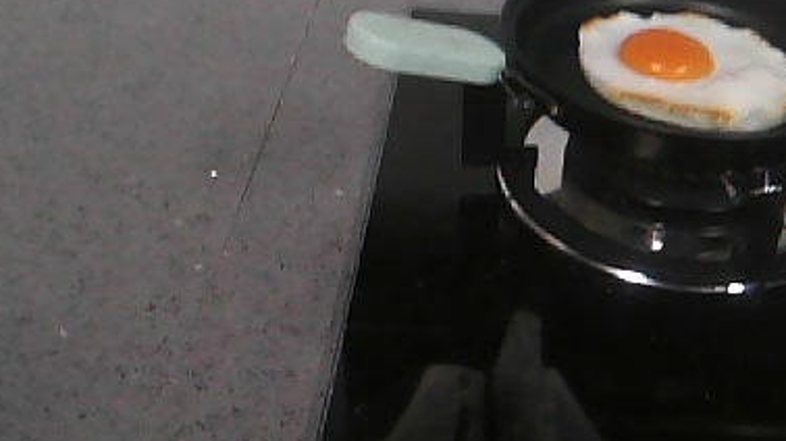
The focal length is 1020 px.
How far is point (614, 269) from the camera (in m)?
0.435
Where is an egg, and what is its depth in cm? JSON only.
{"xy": [683, 67], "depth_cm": 44.2}
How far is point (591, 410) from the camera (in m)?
0.383
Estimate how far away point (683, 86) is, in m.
0.434
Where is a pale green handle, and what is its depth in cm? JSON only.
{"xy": [398, 44], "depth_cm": 36.2}
